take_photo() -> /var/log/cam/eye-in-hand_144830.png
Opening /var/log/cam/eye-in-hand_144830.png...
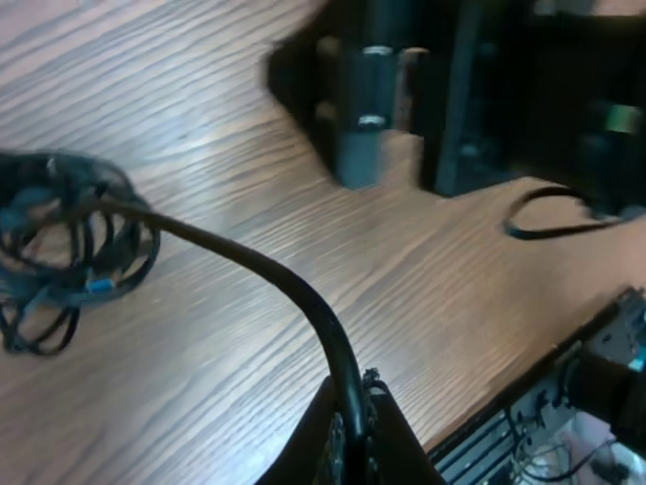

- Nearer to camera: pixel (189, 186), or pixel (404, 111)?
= pixel (404, 111)
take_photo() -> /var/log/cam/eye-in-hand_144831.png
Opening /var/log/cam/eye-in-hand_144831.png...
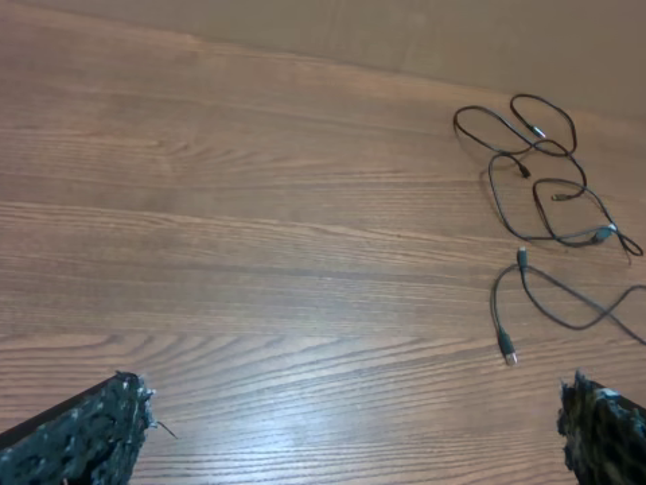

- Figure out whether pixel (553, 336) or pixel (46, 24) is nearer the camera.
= pixel (553, 336)
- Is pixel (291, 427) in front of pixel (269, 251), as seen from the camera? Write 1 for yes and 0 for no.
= 1
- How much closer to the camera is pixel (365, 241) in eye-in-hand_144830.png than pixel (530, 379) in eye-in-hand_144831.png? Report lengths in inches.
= 6.3
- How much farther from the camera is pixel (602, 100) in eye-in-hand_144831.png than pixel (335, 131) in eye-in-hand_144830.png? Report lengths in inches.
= 30.3
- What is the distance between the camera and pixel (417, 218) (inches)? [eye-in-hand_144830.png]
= 16.3
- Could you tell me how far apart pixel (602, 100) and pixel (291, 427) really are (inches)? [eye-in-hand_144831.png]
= 37.0
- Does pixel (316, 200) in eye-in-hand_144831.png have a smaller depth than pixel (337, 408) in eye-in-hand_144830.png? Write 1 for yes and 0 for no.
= 0
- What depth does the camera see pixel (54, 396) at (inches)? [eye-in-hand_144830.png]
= 12.8
